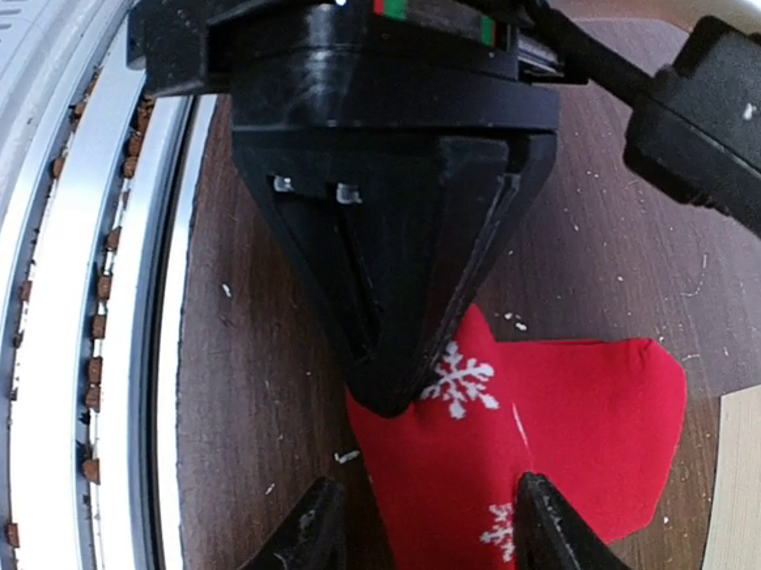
The red fabric at (585, 413) has a depth from the camera of 0.154 m.
To line up with the white strip at (59, 340), the gripper must shift left.
Looking down the gripper's axis, the fingertips are behind the white strip at (59, 340) by 0.022 m.
To center on the red fabric at (585, 413), the arm must translate right.
